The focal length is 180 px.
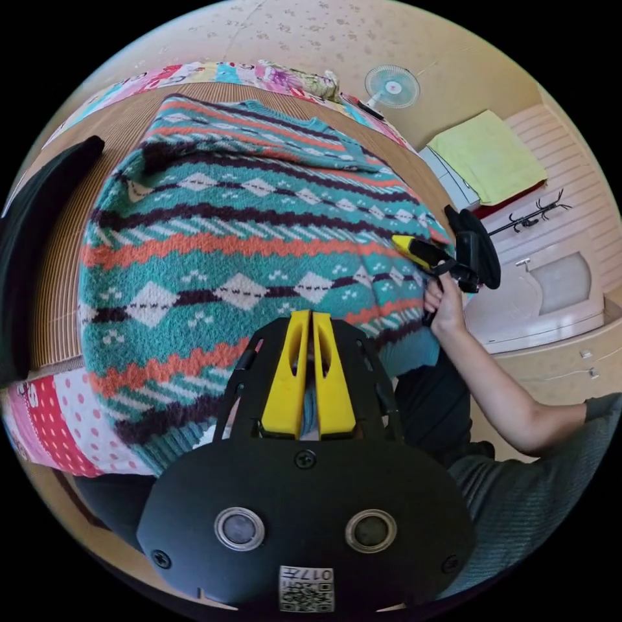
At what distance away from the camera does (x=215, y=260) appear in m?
0.13

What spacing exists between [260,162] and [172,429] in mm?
301

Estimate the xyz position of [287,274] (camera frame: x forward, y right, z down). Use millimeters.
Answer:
(165, -24, -40)

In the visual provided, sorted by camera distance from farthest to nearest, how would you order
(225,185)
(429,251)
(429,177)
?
1. (429,177)
2. (429,251)
3. (225,185)

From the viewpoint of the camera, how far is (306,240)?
0.612 feet

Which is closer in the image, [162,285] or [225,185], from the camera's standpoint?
[162,285]

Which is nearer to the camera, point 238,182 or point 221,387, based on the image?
point 221,387

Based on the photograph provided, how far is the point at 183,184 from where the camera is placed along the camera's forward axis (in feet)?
0.42

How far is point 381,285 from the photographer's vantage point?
0.21 meters

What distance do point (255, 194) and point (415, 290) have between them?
0.840 ft

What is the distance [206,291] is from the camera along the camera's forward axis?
0.12 m

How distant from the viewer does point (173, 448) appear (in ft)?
0.30

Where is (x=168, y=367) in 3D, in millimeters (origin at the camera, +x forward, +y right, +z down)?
(100, -99, 34)

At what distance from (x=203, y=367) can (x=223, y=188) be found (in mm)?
175

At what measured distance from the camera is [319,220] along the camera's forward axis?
0.20m

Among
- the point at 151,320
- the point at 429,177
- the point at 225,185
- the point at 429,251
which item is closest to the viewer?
the point at 151,320

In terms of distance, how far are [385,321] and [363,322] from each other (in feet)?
0.13

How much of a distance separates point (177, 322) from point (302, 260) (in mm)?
125

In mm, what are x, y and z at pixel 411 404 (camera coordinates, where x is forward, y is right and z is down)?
(336, 214, 188)

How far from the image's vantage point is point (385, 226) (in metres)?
0.27

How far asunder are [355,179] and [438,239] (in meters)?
0.21

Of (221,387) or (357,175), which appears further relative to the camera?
(357,175)

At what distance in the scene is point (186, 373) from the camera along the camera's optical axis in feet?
0.34
